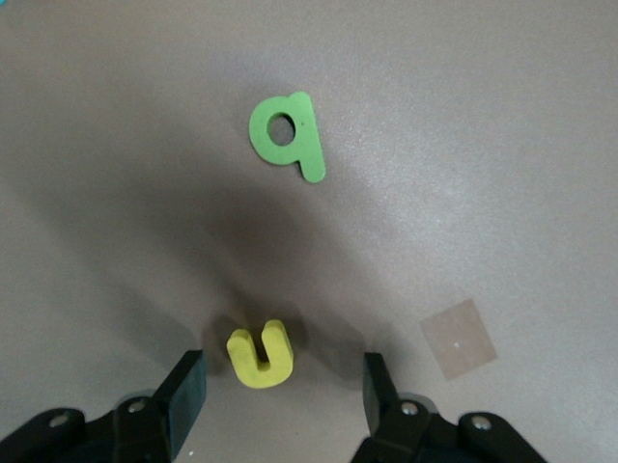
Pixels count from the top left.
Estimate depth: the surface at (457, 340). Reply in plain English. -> Around 15.6cm.
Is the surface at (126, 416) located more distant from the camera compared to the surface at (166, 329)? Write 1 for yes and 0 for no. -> 0
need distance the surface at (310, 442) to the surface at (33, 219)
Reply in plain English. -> 14.8cm or so.
